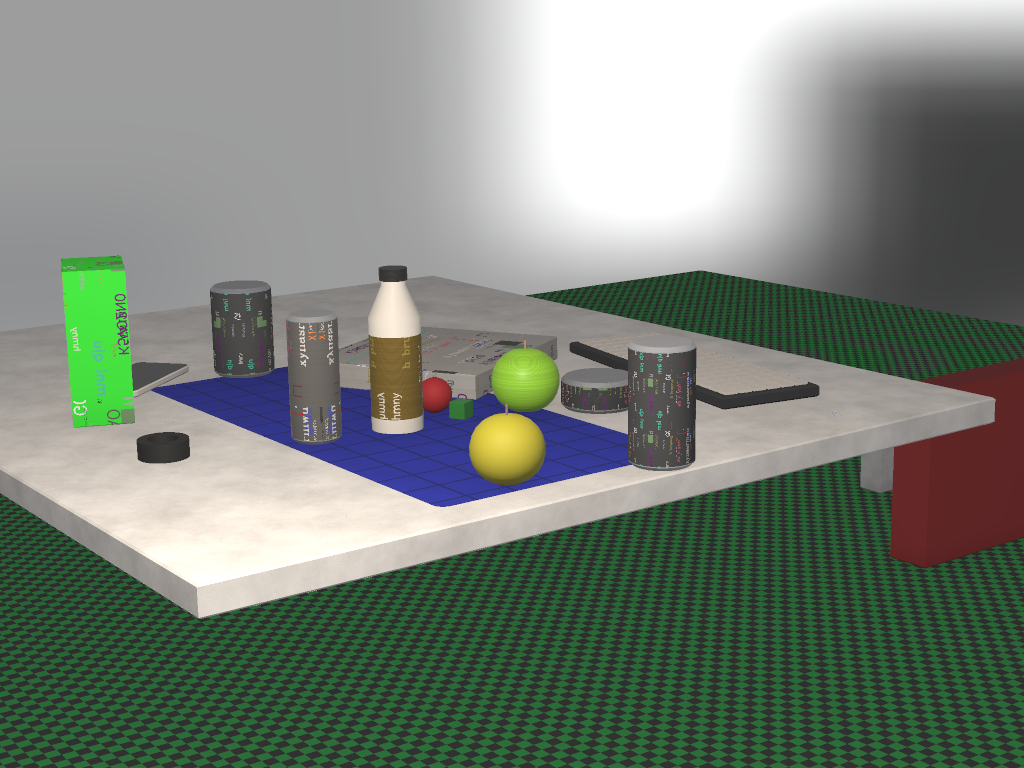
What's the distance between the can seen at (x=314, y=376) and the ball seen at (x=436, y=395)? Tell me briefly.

roughly 0.17m

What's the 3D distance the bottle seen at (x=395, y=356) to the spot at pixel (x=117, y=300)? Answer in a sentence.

They're about 0.31m apart.

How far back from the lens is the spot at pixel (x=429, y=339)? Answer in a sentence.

I'd estimate 2.12m.

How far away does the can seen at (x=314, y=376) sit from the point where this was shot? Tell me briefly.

Approximately 1.72m.

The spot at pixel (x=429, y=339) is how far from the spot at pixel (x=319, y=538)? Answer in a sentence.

The distance is about 0.71m.

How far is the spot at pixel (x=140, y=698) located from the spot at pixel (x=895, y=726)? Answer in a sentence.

I get 1.41m.

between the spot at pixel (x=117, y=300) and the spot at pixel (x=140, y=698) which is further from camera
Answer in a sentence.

It would be the spot at pixel (x=140, y=698).

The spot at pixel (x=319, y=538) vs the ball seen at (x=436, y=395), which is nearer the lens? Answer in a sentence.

That would be the spot at pixel (x=319, y=538).

